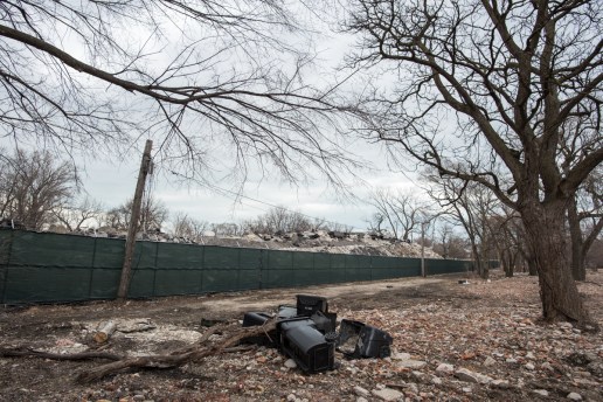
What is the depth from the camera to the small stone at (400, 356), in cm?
468.4
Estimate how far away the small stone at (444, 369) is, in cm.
420.7
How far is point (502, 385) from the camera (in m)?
3.835
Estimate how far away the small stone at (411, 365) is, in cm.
435.2
